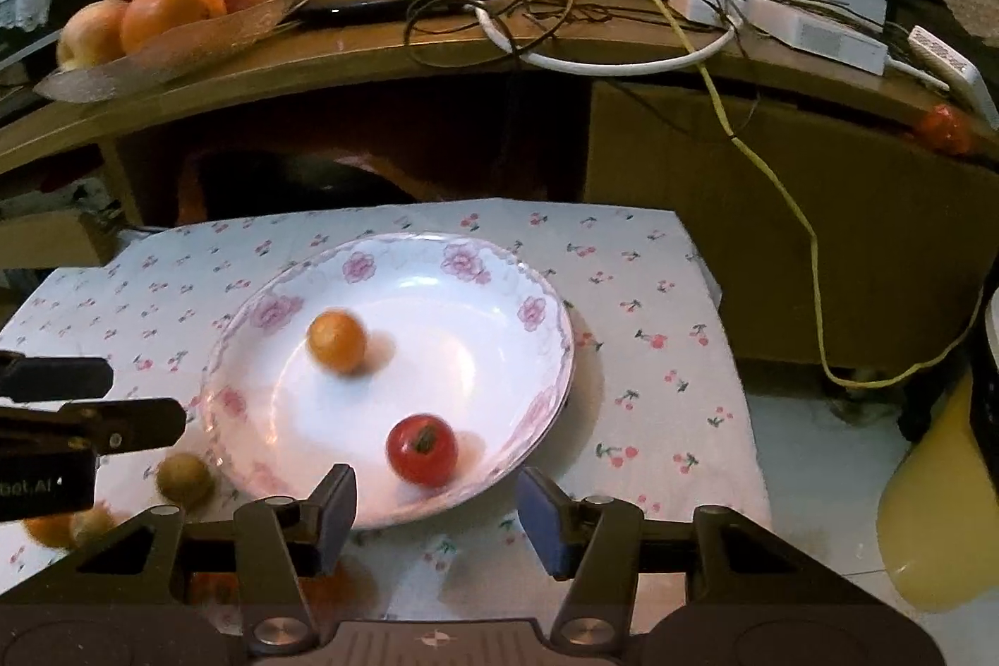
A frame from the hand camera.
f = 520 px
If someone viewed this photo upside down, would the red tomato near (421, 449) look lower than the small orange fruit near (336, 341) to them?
no
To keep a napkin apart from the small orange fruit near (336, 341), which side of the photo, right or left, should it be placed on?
right
